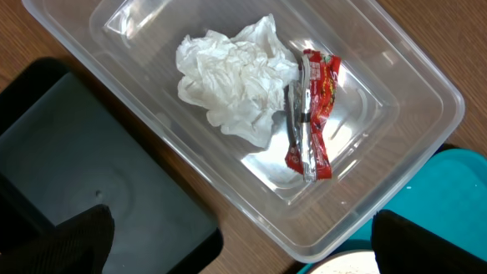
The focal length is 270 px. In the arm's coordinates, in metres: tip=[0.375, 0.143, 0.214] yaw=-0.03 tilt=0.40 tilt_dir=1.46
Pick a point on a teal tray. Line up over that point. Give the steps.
Teal tray: at (454, 199)
Going straight down, the gripper lands at: (237, 142)
Gap right in the image ≈ 0.263 m
Gap up in the image ≈ -0.066 m
Image right, in the arm's axes = (cos(yaw), sin(yaw)) = (cos(-0.03), sin(-0.03)) = (1.000, -0.030)
Image up, in the arm's axes = (-sin(yaw), cos(yaw)) = (0.030, 1.000)
Move = gap right × image right + gap up × image up = 0.263 × (1.000, -0.030) + (-0.066) × (0.030, 1.000) = (0.261, -0.074) m
New position = tip + move = (0.375, 0.143) + (0.261, -0.074) = (0.636, 0.069) m
Length of the move = √(0.261² + (-0.074)²) = 0.271 m
Already lined up (within 0.02 m)? 0.271 ≥ 0.02, so no
